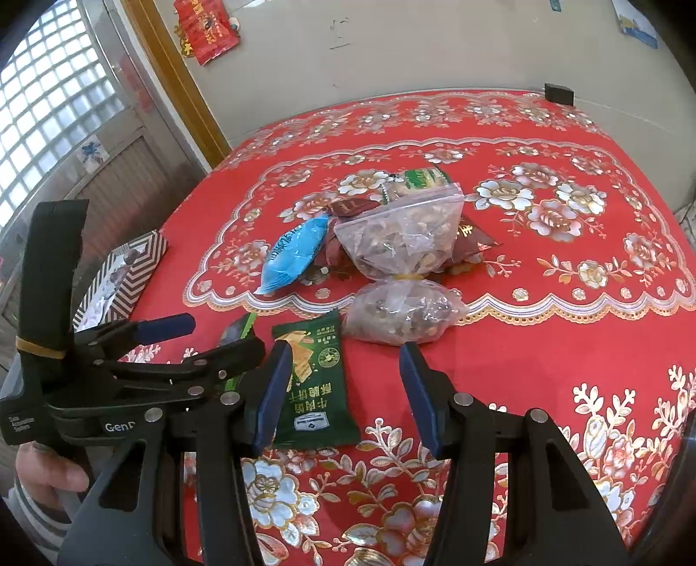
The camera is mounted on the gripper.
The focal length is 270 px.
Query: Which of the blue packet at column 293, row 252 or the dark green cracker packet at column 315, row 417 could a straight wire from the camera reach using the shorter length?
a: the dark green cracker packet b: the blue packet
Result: a
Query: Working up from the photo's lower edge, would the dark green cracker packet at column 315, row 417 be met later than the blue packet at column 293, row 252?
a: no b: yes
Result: a
